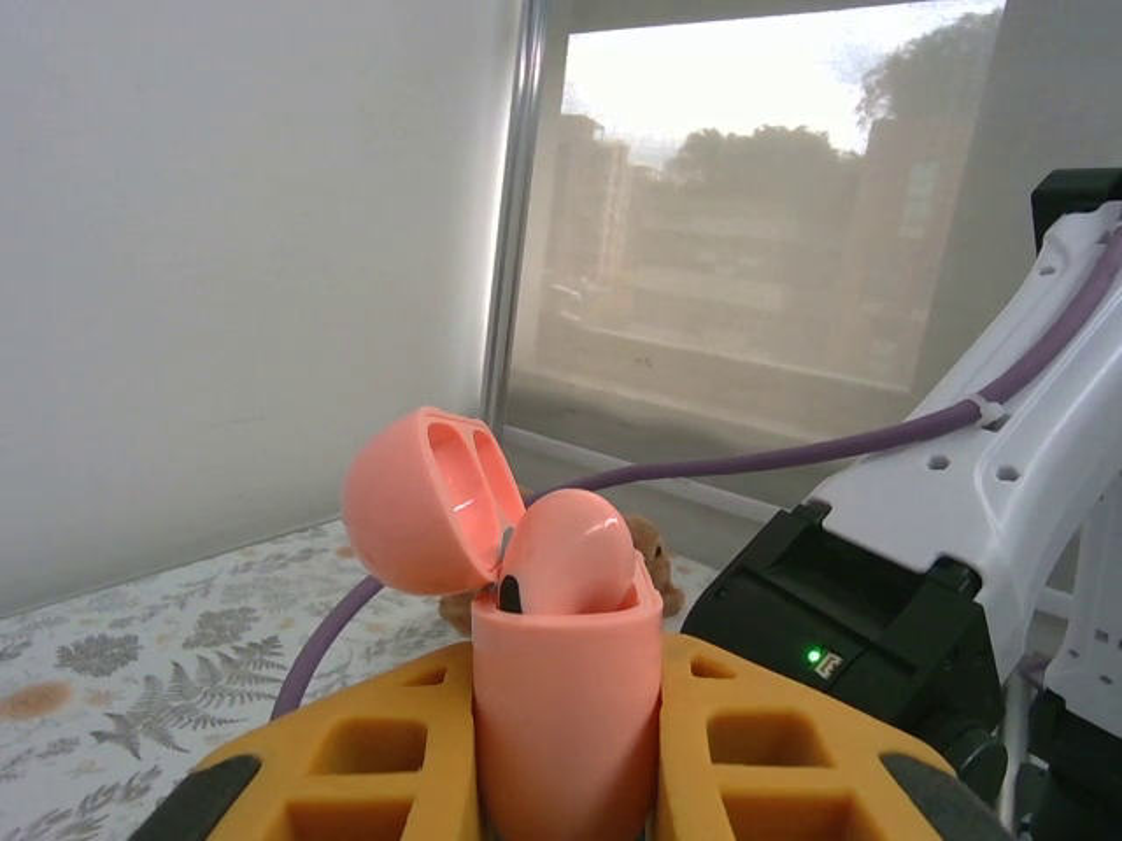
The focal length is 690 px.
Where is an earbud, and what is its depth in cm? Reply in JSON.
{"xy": [570, 559], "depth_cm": 7.5}
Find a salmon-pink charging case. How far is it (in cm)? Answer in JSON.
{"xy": [567, 682], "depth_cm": 6.9}
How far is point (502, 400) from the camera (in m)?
1.091
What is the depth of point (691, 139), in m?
0.901
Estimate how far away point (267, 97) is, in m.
0.715
